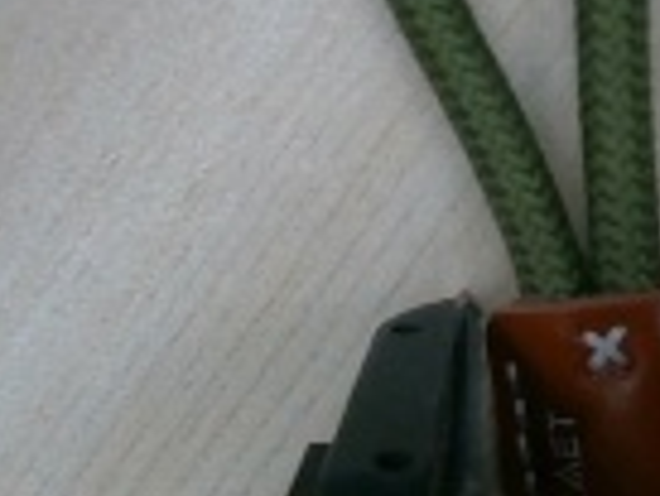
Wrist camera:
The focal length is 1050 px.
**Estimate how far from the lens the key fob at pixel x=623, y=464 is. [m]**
0.093 meters

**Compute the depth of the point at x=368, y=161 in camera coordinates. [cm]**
11.2 centimeters

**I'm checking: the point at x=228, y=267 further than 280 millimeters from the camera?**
No

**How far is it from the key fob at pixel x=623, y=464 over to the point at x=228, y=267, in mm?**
47 millimeters

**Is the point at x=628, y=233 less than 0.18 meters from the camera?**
Yes

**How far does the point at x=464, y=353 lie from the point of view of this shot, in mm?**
88 millimeters

